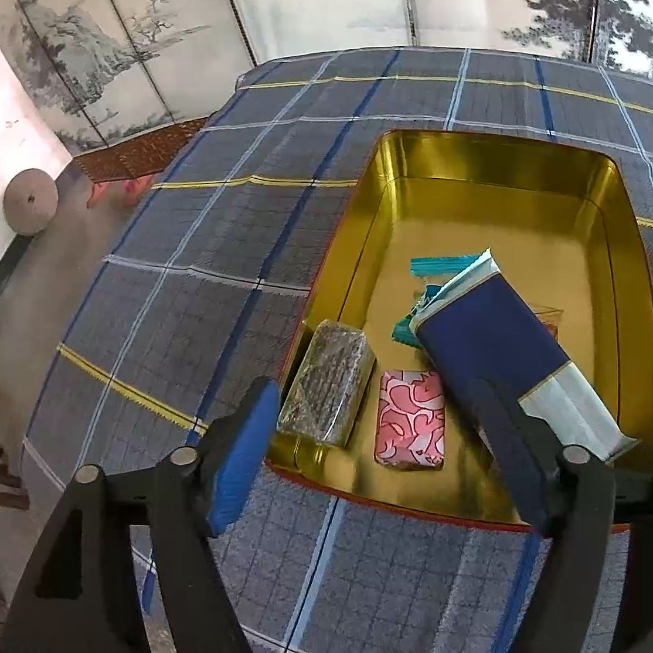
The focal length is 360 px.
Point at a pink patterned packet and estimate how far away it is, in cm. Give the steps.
Position in the image: (410, 418)
Endpoints: (376, 419), (445, 421)
Size in pixels = sqrt((445 - 376)^2 + (421 - 419)^2) = 69 px
Physical size: about 3.3 cm
Distance = focal length * physical size / size in pixels = 360 * 3.3 / 69 = 17.2 cm
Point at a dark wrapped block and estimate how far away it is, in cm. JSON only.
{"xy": [325, 383], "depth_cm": 16.5}
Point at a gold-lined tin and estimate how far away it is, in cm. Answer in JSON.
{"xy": [504, 166], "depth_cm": 24.8}
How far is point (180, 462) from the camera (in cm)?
6.8
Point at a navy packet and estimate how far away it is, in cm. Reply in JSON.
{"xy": [489, 342], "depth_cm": 16.2}
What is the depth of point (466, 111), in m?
0.34
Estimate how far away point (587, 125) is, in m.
0.31
